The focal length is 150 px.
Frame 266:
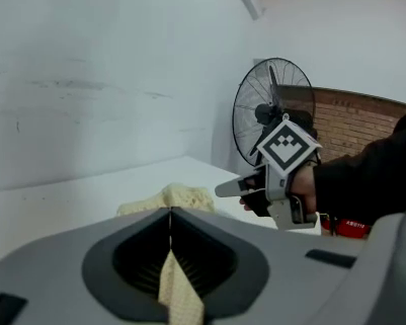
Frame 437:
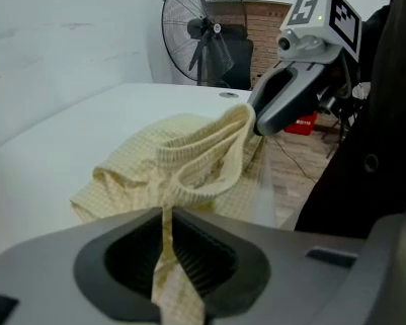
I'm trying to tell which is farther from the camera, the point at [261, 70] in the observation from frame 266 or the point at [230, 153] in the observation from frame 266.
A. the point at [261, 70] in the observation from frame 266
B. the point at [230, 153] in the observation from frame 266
B
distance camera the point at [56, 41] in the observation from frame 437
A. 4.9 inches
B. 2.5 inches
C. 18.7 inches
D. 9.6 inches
D
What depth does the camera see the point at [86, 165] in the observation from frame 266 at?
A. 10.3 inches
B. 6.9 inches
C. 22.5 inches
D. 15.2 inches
D
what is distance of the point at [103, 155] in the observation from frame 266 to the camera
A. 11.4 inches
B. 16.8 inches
B
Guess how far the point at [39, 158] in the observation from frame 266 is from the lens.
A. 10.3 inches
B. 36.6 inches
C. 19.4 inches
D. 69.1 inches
A
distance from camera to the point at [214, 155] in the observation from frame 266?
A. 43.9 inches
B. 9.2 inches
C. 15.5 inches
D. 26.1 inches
A
